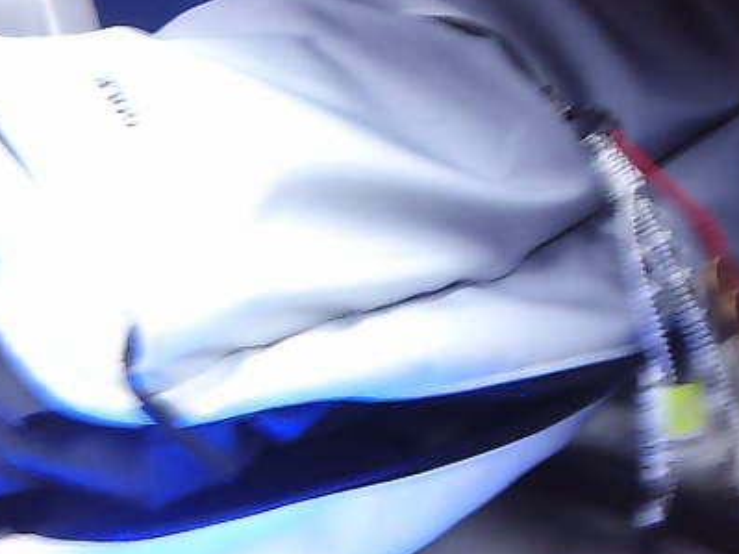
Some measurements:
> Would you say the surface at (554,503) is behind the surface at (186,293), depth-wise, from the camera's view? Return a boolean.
true
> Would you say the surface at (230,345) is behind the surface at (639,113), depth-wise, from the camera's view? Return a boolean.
false
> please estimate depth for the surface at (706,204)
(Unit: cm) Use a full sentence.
Seen from the camera, the surface at (706,204) lies at a depth of 32.1 centimetres.
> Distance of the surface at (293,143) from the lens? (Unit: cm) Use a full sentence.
From the lens, the surface at (293,143) is about 32.3 centimetres away.
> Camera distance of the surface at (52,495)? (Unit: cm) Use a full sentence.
The camera is separated from the surface at (52,495) by 35.3 centimetres.
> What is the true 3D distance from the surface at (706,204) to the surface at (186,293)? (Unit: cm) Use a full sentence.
Between the surface at (706,204) and the surface at (186,293), the distance is 19.6 centimetres.
